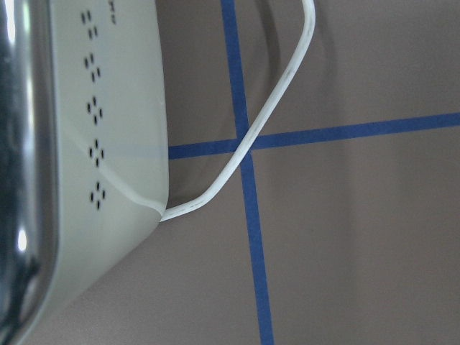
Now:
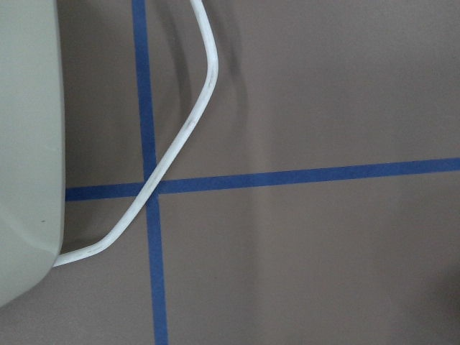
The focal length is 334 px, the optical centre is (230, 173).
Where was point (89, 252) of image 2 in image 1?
[191, 207]
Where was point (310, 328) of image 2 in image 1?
[407, 277]
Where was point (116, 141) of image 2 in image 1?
[208, 100]
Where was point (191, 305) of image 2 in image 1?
[288, 257]
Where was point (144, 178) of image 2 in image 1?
[237, 134]
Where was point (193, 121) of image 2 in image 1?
[292, 71]
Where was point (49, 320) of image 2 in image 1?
[150, 278]
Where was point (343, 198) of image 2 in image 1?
[436, 146]
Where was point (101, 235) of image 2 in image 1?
[200, 191]
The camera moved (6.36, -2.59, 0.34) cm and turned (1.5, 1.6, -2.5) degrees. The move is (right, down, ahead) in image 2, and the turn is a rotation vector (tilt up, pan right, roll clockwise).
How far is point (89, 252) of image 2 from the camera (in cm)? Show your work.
In image 1: (191, 207)
Lens distortion: small
Without the rotation = (191, 207) rotated by (-1.5, -1.6, 2.5) degrees = (180, 214)
Shift in x = 180 - 89 = 91 px
Pixels from centre = 180 - 230 = -50 px
Depth = (focal length * move right - pixels from centre * move ahead) / shift = (334 * 6.36 - (-50) * 0.34) / 91 = (2124.24 - (-17)) / 91 = 2141.24 / 91 = 23.5 cm
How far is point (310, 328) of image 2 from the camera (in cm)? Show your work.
In image 1: (407, 277)
Lens distortion: small
Without the rotation = (407, 277) rotated by (-1.5, -1.6, 2.5) degrees = (392, 293)
Shift in x = 392 - 310 = 82 px
Pixels from centre = 392 - 230 = 162 px
Depth = (focal length * move right - pixels from centre * move ahead) / shift = (334 * 6.36 - 162 * 0.34) / 82 = (2124.24 - 55.08) / 82 = 2069.16 / 82 = 25.2 cm
